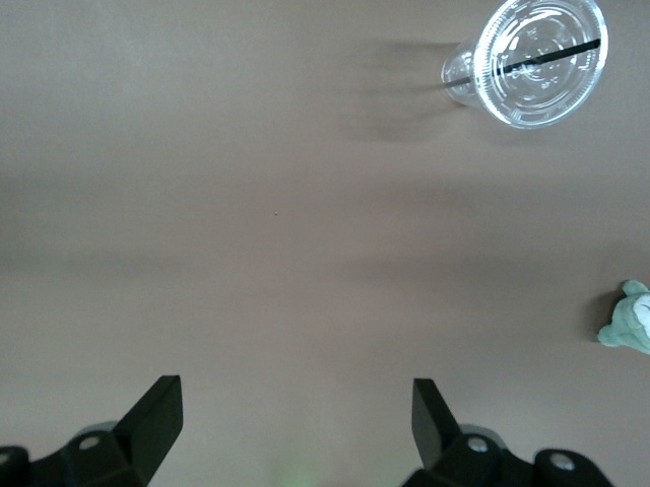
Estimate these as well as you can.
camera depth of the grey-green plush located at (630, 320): 47.7 cm
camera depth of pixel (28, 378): 52.9 cm
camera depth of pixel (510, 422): 58.1 cm
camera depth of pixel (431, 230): 47.8 cm
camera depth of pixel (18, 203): 45.0 cm
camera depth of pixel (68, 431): 56.0 cm
